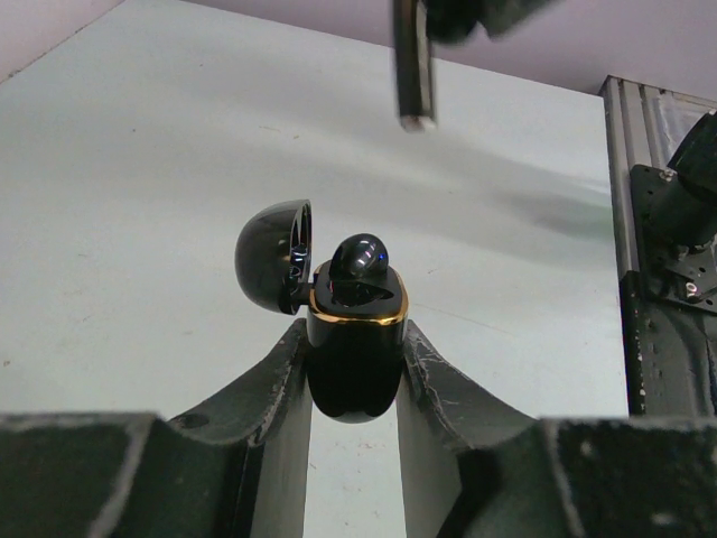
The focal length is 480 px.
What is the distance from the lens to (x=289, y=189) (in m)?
0.489

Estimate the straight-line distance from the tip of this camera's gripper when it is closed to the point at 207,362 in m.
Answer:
0.246

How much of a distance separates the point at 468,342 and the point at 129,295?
0.916 ft

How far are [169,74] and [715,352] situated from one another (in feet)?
2.144

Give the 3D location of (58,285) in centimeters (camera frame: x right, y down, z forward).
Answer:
(-24.5, 1.3, 39.4)

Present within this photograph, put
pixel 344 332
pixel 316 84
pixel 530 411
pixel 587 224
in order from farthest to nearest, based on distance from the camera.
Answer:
pixel 316 84, pixel 587 224, pixel 530 411, pixel 344 332

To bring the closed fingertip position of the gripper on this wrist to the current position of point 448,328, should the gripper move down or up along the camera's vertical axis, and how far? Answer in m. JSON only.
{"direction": "down", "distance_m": 0.031}

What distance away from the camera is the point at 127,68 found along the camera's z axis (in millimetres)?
602

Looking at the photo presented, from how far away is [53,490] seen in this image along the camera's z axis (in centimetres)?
3.1

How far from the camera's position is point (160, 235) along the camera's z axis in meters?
0.436

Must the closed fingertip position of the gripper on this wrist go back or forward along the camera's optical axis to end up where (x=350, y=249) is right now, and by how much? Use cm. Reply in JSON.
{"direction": "back", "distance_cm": 4.4}

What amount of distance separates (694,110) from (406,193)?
465 mm

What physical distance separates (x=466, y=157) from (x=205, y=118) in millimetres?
302

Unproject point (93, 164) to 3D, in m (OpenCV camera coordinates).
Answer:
(-0.268, -0.106, 0.488)

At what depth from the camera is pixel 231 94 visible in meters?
0.584

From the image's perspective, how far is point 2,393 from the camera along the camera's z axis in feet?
1.094

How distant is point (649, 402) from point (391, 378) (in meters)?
0.350

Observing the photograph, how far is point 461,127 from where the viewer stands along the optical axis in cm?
58.4

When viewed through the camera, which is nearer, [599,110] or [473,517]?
[473,517]

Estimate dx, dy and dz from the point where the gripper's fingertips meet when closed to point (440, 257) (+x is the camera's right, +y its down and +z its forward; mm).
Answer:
(77, -30, 301)

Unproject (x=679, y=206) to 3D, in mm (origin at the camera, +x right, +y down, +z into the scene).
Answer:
(305, -59, 451)

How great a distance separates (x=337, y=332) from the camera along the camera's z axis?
0.101 metres

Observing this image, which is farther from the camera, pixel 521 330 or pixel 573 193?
pixel 573 193

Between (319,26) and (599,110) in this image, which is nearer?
(599,110)

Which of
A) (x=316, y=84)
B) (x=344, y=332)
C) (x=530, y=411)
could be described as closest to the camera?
(x=344, y=332)

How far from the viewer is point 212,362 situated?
362mm

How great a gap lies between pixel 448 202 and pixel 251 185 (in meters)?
0.202
